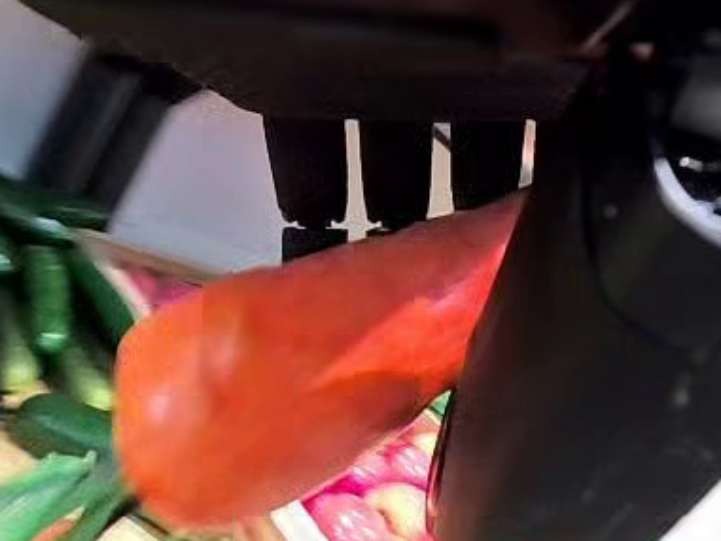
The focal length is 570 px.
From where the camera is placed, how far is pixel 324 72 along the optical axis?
0.067 meters

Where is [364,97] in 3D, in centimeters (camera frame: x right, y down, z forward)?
(0.1, -2.2, 7.6)

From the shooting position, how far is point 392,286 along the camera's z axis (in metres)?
0.094

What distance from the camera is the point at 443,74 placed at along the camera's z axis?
0.206 ft

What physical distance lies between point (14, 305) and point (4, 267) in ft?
0.098

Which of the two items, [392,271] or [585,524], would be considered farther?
[392,271]

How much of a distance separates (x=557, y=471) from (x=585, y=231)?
32 millimetres

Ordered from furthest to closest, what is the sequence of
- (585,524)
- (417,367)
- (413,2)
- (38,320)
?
(38,320), (417,367), (585,524), (413,2)

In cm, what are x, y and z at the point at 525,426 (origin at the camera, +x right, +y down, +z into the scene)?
(2.0, 1.9, 6.6)

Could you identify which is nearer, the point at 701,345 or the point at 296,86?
the point at 701,345

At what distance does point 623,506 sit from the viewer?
67 mm

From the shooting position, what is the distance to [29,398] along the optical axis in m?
0.417

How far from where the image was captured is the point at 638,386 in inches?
2.18

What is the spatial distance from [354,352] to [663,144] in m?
0.055

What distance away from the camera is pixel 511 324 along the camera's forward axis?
0.063 metres

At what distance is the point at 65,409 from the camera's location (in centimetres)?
41.2

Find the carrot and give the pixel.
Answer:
(299, 358)

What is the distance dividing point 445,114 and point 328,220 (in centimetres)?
6.8
